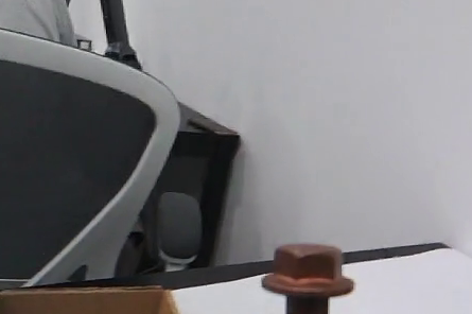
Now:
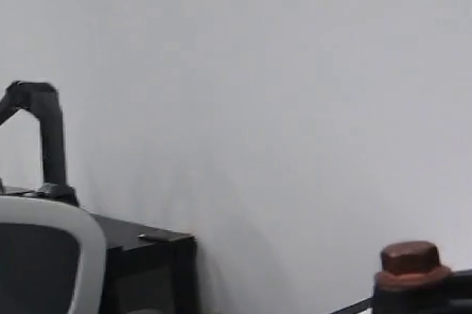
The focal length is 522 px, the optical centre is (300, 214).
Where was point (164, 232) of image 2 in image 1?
[213, 124]
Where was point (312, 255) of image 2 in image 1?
[351, 191]
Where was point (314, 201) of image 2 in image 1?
[371, 141]
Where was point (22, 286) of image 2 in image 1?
[94, 147]
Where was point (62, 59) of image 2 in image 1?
out of view
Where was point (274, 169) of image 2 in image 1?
[340, 97]
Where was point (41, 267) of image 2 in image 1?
[115, 134]
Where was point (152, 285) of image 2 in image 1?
[187, 170]
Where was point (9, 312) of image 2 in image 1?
[77, 166]
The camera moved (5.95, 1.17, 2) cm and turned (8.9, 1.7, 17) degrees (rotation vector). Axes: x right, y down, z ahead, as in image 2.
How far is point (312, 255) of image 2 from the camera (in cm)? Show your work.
Match in image 1: (351, 191)
Lens distortion: small
Corrected for the turn = (351, 191) rotated by (-8.9, -1.7, -17) degrees = (339, 259)
Shift in x = 339 - 312 = 27 px
Pixels from centre = 339 - 300 = 39 px
Depth = (focal length × move right - pixels from centre × move ahead) / shift = (522 × 5.95 - 39 × 2) / 27 = (3105.9 - 78) / 27 = 3027.9 / 27 = 112.1 cm
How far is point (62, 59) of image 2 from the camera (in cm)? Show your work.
Match in image 1: out of view, so can't triangulate
Depth ≈ 183.9 cm
